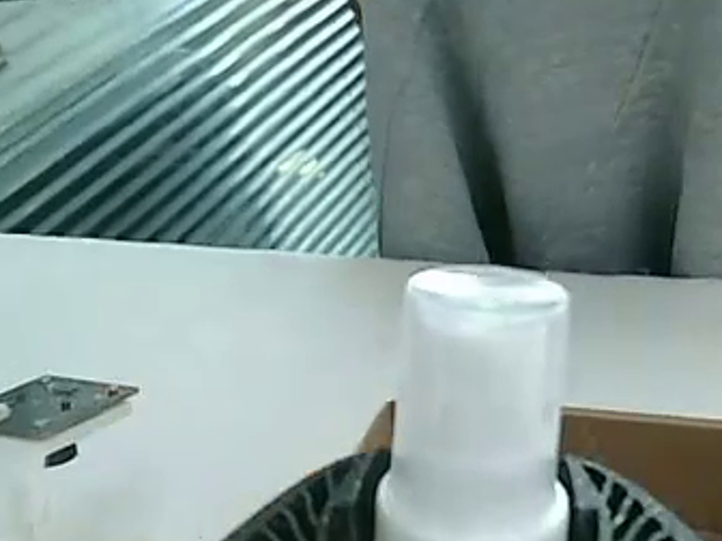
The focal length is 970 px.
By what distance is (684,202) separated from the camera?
1.709 feet

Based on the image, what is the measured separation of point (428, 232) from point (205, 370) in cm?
16.3

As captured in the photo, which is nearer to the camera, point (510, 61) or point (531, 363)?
point (531, 363)

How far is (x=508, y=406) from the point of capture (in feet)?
0.38

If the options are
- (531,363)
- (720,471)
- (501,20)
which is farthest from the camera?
(501,20)

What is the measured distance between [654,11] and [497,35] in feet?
0.29

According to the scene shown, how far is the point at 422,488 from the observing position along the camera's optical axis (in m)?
0.12

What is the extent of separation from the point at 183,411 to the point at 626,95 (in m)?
0.29

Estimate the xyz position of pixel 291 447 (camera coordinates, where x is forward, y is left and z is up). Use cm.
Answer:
(50.1, 3.6, -9.1)

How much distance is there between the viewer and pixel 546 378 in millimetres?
116

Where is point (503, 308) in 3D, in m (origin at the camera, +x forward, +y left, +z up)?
(0.114, -0.017, -0.004)

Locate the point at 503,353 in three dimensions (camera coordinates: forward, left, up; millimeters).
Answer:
(113, -17, -10)

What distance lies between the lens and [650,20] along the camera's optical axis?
465mm

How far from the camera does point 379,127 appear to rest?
1.968 ft

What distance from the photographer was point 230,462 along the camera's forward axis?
50.2 centimetres

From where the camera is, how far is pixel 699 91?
18.73 inches

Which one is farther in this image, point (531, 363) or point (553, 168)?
point (553, 168)

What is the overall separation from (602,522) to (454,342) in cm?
2.9

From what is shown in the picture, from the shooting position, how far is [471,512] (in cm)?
11.5

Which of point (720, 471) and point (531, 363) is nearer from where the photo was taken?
point (531, 363)

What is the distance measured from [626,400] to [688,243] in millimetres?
119

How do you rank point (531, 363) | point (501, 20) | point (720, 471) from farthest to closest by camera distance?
point (501, 20) → point (720, 471) → point (531, 363)

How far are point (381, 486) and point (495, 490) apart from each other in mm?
17
